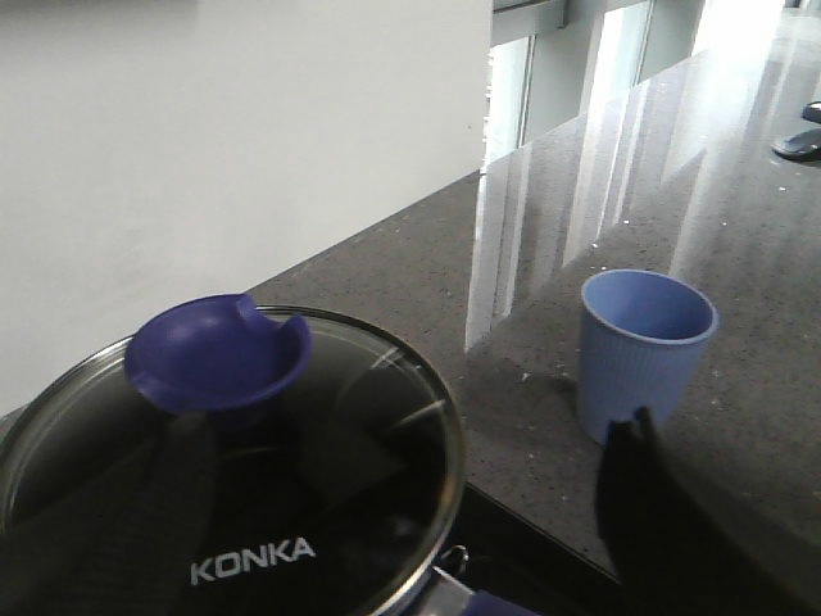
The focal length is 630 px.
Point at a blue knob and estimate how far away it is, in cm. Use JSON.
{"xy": [220, 348], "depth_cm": 23.3}
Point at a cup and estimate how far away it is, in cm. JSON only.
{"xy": [642, 345], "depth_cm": 38.5}
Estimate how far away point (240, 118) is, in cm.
50.6
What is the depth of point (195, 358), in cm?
22.8
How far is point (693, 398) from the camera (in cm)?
48.1
